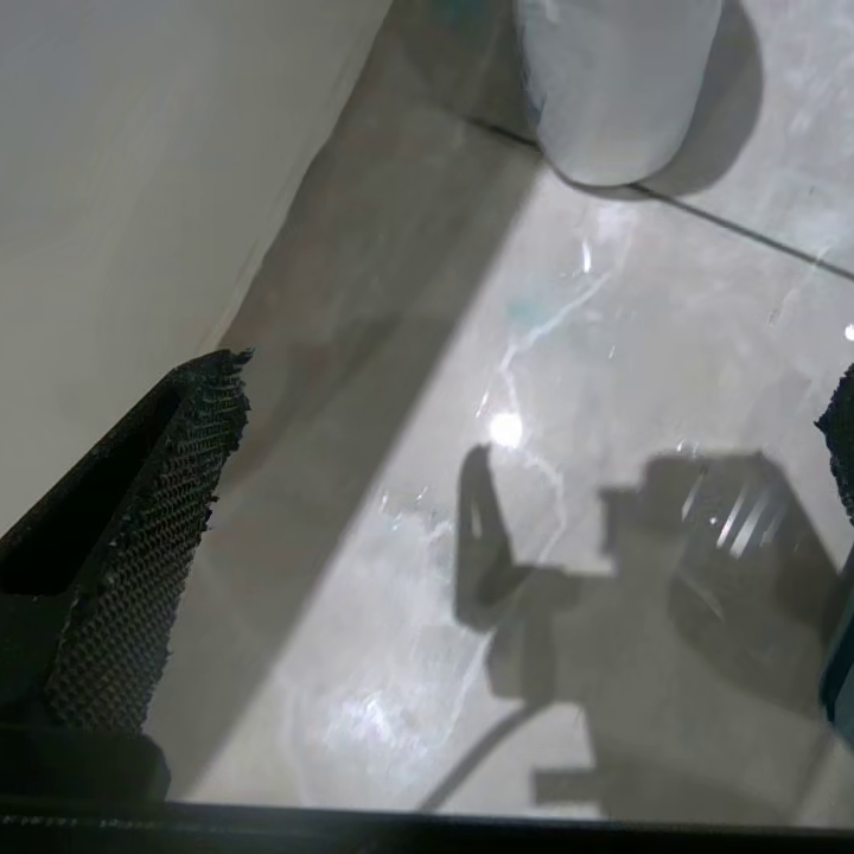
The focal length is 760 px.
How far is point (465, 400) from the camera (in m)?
0.28
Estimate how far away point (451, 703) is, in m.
0.27
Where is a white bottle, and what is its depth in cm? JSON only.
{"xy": [614, 51], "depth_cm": 19.2}
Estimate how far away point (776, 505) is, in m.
0.25
